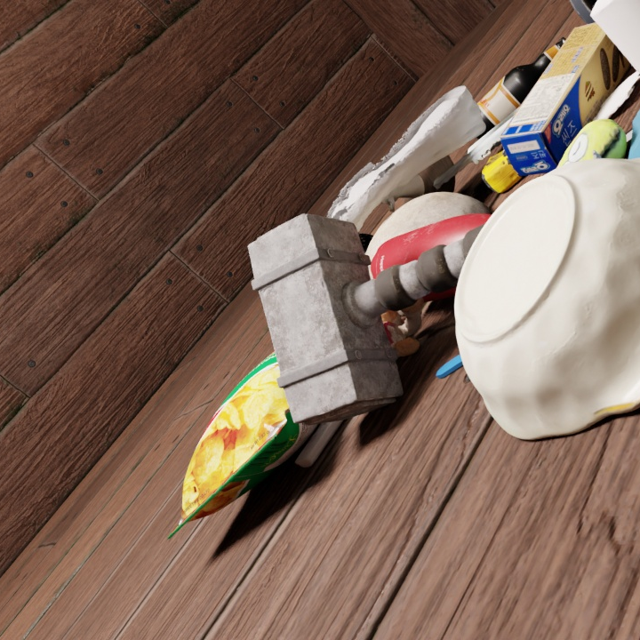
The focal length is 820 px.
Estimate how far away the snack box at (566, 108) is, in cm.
88.4
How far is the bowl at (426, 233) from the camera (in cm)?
95.4
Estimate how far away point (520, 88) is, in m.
1.156
